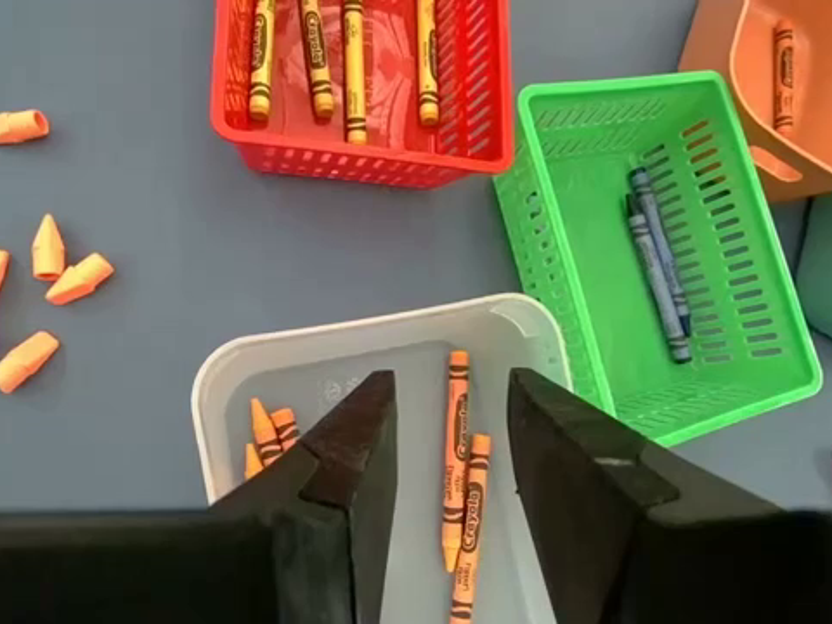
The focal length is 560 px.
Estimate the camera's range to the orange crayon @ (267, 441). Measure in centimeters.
approximately 22.3 cm
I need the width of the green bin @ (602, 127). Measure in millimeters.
approximately 112 mm
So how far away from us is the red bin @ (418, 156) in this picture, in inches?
approximately 8.2 in
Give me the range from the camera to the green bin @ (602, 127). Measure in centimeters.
approximately 26.9 cm
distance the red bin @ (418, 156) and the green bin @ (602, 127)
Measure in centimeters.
approximately 11.4 cm
